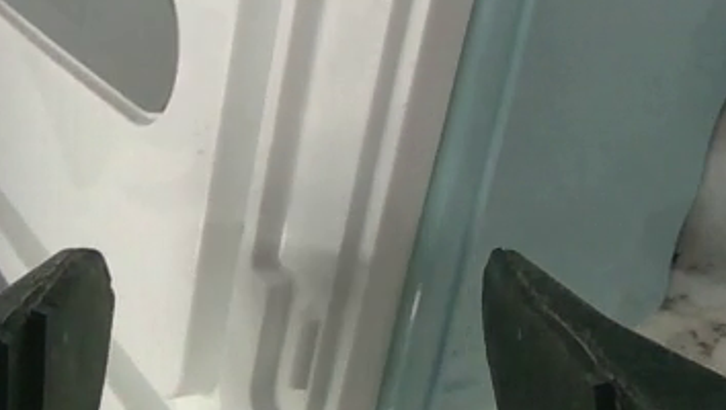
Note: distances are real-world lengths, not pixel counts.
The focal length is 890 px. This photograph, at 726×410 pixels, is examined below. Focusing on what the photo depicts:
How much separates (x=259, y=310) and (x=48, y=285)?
0.057 meters

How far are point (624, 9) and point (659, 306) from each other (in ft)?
0.411

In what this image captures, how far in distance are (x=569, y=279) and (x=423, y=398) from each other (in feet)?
0.214

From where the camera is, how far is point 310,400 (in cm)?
17.1

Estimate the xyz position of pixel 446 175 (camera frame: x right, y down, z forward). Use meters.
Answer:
(0.015, -0.005, 0.158)

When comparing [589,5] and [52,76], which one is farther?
[52,76]

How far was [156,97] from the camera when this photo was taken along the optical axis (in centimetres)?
20.0

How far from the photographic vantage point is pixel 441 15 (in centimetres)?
14.5

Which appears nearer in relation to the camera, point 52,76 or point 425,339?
point 425,339

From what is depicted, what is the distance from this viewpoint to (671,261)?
0.917ft

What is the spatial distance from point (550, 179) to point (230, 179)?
69mm

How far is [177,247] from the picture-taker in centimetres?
19.6

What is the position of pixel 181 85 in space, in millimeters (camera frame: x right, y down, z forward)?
(-40, -26, 191)

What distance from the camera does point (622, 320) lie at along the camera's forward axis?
268 millimetres

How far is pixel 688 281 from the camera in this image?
0.280 metres

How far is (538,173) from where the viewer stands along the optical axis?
0.189m

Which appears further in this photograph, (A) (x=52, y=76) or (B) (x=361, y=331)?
(A) (x=52, y=76)

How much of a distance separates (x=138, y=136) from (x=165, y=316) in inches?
1.67

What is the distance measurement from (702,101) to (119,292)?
166 millimetres

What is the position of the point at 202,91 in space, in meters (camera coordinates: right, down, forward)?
(-0.034, -0.024, 0.185)

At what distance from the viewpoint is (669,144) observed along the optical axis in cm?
24.5
